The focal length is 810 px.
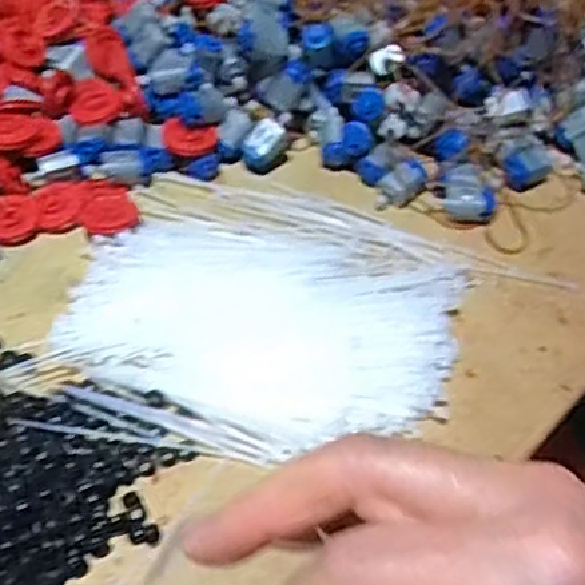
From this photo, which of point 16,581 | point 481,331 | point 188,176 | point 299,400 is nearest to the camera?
point 16,581

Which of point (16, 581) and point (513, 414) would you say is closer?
point (16, 581)

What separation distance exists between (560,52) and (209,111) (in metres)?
0.21

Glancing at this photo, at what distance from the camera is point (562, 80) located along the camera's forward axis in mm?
517

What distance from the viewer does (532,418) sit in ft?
1.29

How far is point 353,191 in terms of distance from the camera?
0.49m

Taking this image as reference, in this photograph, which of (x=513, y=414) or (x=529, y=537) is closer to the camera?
(x=529, y=537)

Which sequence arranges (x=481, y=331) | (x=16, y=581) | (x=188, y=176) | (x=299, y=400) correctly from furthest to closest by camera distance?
(x=188, y=176)
(x=481, y=331)
(x=299, y=400)
(x=16, y=581)

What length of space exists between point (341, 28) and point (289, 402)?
24.1 cm

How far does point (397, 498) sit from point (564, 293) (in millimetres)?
288

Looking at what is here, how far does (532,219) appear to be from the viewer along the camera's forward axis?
18.92 inches

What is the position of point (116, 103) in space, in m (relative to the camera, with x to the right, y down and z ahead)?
(-0.105, -0.112, 0.487)

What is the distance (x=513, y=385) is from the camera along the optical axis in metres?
0.41

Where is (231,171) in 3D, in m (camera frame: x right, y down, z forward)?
(-0.037, -0.073, 0.496)

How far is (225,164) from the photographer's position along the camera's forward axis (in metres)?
0.49

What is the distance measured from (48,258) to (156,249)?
59mm

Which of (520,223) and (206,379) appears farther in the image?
(520,223)

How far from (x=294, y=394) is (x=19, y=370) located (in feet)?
0.44

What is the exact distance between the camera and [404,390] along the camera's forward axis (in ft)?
1.27

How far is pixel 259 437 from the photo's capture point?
1.224 feet

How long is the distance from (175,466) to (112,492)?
3.0 cm

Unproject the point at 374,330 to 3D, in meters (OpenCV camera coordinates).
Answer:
(0.041, 0.019, 0.406)

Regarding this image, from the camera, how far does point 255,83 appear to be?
19.62 inches
